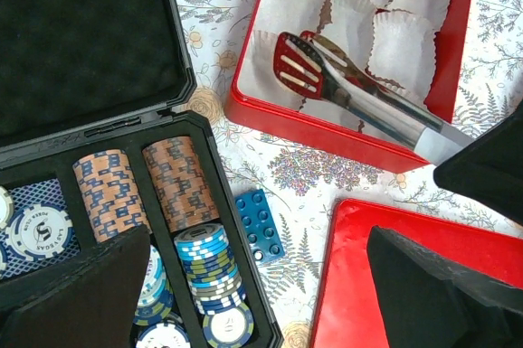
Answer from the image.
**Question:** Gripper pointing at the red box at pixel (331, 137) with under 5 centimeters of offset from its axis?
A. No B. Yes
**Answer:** A. No

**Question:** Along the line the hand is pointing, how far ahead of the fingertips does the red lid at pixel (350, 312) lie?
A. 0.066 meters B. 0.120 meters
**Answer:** A. 0.066 meters

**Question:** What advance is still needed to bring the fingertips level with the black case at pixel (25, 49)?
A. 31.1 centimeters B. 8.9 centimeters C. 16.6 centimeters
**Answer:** C. 16.6 centimeters

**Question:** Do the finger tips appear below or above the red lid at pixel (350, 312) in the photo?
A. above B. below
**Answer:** A. above

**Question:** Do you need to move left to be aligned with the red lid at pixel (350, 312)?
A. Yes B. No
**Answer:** B. No

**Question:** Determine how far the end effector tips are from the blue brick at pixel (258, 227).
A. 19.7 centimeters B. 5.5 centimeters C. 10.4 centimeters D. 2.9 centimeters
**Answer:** A. 19.7 centimeters

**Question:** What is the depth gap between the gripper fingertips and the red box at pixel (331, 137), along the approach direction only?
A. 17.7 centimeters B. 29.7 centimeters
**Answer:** A. 17.7 centimeters

